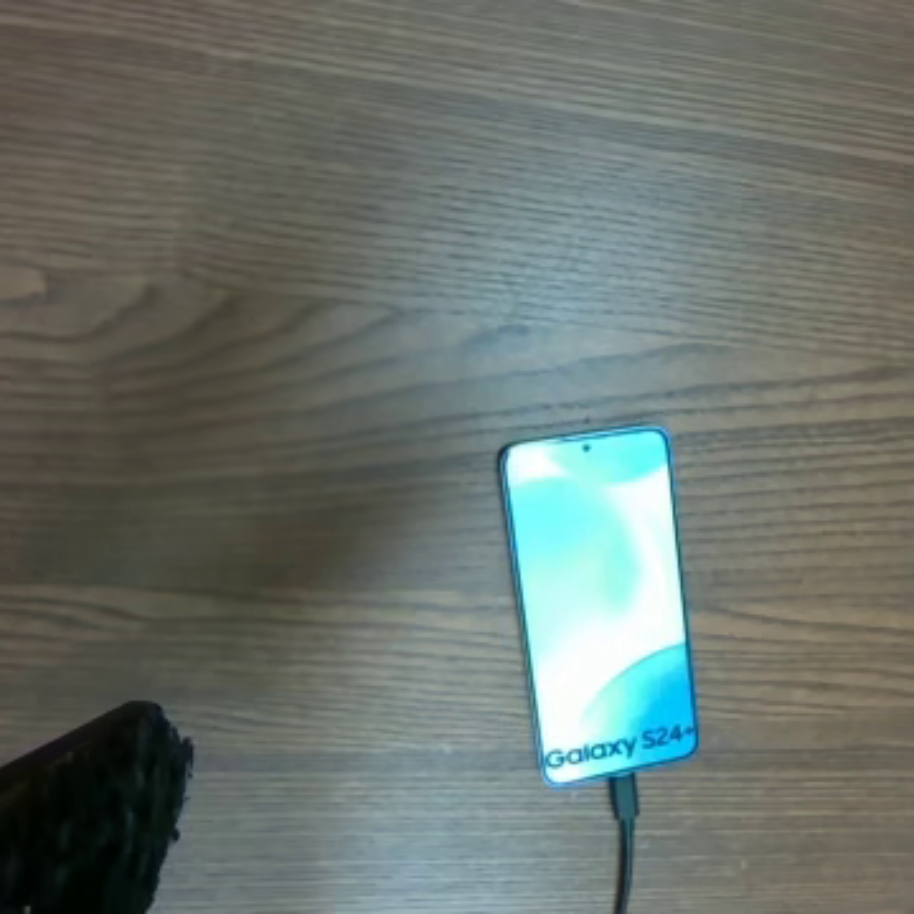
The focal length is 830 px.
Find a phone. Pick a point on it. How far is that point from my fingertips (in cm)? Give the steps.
Where the fingertips would meet: at (570, 751), depth ≈ 9.5 cm
Phone: at (587, 483), depth ≈ 36.2 cm
Ahead = object depth - fingertip depth = 36.2 - 9.5 = 26.7 cm
Right of the fingertips ≈ 0.5 cm
Down from the fingertips ≈ -2.3 cm
Straight-line distance = sqrt(ahead^2 + right^2 + down^2) = sqrt(26.7^2 + 0.5^2 + (-2.3)^2) = 26.8 cm
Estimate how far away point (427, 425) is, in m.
0.35
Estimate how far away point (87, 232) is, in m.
0.32
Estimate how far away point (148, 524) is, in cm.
33.5
